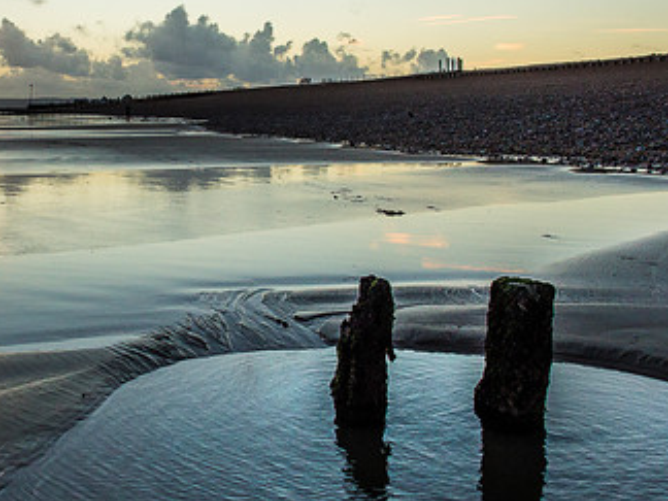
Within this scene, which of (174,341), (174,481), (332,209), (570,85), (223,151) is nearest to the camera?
(174,481)

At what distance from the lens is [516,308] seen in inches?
265

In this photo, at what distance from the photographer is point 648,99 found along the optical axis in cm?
4602

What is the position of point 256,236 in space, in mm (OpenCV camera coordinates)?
(-1452, -262, 14547)

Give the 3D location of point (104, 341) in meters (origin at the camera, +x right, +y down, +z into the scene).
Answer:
(-2.36, 0.95, 7.97)

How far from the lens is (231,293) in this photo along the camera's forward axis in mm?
10247

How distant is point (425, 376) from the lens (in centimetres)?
788

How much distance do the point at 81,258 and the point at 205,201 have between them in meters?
7.54

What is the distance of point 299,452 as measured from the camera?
5.98 m

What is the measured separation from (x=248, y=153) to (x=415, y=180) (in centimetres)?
1298

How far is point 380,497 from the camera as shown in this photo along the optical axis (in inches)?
216

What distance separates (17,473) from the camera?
526cm

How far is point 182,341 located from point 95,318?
1.18 m

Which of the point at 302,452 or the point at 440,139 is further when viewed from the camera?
the point at 440,139

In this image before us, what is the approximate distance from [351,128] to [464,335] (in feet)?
136

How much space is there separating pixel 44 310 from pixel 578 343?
5.71 metres

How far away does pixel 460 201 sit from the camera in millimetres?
19862

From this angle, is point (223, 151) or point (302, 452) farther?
point (223, 151)

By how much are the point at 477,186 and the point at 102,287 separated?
14.4 m

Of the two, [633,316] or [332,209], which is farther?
[332,209]

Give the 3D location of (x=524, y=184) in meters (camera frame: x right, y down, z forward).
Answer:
(4.90, -1.89, 23.54)

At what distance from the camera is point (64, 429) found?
235 inches

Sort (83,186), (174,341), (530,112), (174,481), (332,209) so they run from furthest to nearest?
(530,112), (83,186), (332,209), (174,341), (174,481)
